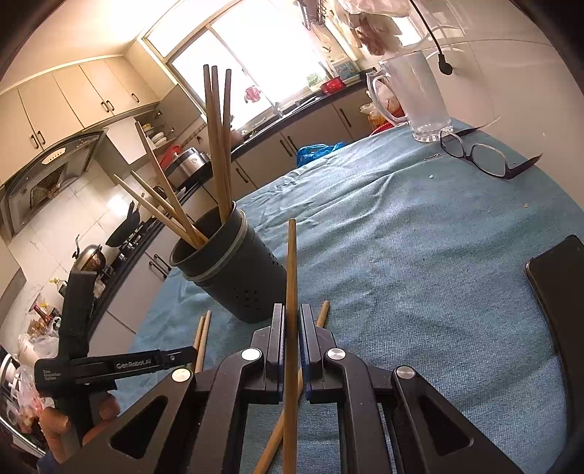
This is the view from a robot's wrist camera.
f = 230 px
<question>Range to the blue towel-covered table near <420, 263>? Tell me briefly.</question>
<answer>The depth is 15.9cm.</answer>
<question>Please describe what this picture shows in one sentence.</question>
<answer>The picture shows a kitchen in which a black gripper is positioned over a table covered with a blue cloth, on which there are a dark container of wooden sticks, several loose sticks, a clear glass mug, and a pair of eyeglasses.</answer>
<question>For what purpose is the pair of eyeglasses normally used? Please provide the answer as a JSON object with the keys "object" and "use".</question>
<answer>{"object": "eyeglasses", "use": "correcting or aiding a person's vision"}</answer>
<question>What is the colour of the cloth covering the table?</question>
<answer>Blue</answer>
